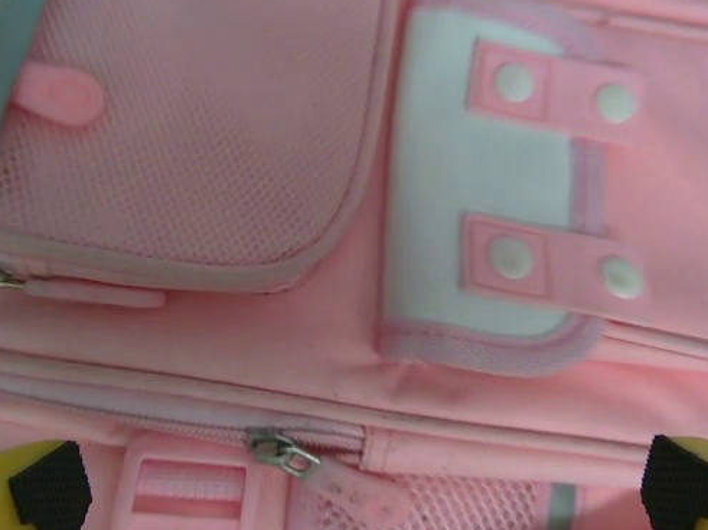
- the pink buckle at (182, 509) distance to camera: 0.14 m
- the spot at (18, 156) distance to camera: 0.13 m
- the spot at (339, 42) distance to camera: 0.16 m
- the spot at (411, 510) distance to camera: 0.15 m
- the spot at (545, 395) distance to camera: 0.16 m
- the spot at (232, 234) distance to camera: 0.14 m
